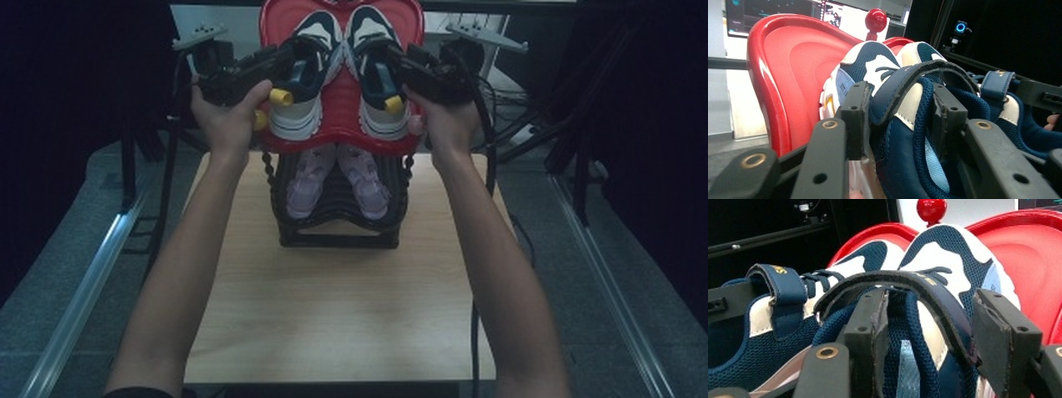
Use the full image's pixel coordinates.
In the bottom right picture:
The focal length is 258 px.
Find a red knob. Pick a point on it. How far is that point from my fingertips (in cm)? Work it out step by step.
Where the fingertips would meet: pixel (929, 309), depth ~ 11.2 cm
Red knob: pixel (931, 206), depth ~ 25.9 cm
Ahead = object depth - fingertip depth = 25.9 - 11.2 = 14.7 cm
Right of the fingertips ~ 1.4 cm
Down from the fingertips ~ -9.5 cm
Total distance = sqrt(ahead**2 + right**2 + down**2) = sqrt(14.7**2 + 1.4**2 + (-9.5)**2) = 17.6 cm
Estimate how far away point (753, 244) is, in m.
1.044
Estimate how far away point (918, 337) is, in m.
0.090
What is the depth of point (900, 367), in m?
0.092
